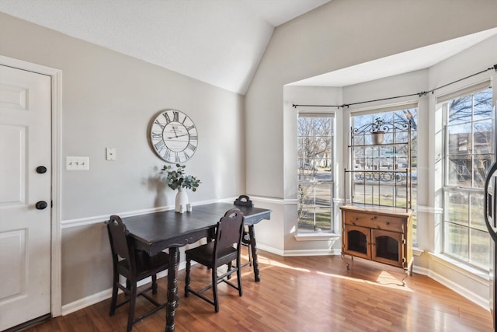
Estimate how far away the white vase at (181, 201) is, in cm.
254.7
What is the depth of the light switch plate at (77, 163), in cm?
204.9
